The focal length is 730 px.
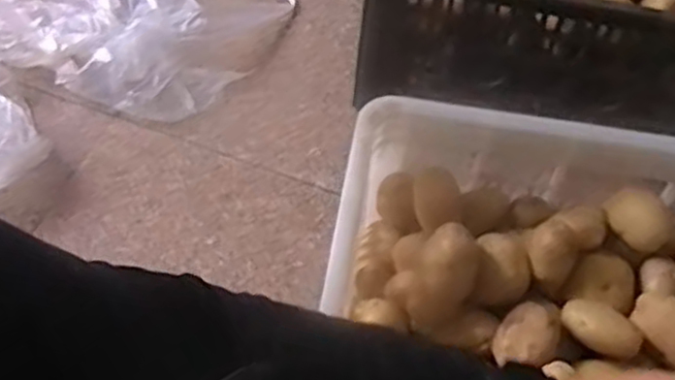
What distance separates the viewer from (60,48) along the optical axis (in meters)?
1.08

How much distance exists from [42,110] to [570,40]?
30.14 inches

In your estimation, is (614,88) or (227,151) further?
(227,151)

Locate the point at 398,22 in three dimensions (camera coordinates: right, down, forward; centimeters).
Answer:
(7.8, -22.1, 95.6)

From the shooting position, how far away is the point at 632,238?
74.6 cm

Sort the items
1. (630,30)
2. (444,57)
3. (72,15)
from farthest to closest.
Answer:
(72,15)
(444,57)
(630,30)

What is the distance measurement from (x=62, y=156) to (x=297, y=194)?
358mm

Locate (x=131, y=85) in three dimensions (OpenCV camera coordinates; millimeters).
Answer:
(-314, -159, 1072)

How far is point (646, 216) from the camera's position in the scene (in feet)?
2.42

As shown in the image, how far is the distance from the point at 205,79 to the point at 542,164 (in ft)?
1.87

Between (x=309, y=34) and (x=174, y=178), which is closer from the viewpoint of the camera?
(x=174, y=178)

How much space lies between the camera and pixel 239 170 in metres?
1.05

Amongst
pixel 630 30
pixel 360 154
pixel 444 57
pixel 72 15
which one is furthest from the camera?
pixel 72 15

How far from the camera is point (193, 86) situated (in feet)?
3.69

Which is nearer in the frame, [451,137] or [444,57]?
[451,137]

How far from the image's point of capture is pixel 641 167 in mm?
745

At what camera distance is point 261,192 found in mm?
1029

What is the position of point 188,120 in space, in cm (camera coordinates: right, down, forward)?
(-22.9, -10.7, 109.6)

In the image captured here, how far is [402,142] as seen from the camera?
771 mm

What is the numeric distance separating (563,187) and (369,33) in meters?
0.34

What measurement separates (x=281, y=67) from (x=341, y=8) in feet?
0.52

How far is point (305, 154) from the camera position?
1.07 meters

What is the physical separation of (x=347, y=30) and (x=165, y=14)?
0.30m
